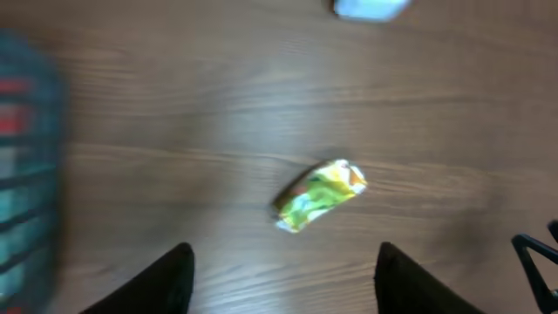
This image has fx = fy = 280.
Check whether the distance from the camera to the spot at (x=58, y=146) exceeds 0.48 m. no
Can you tell how far the spot at (x=284, y=116) is from the camera? Report lengths in meters. About 0.415 m from the camera.
Work out how far the spot at (x=198, y=61) is from the camera's viewpoint. Report lengths in meters. Looks like 0.387 m.
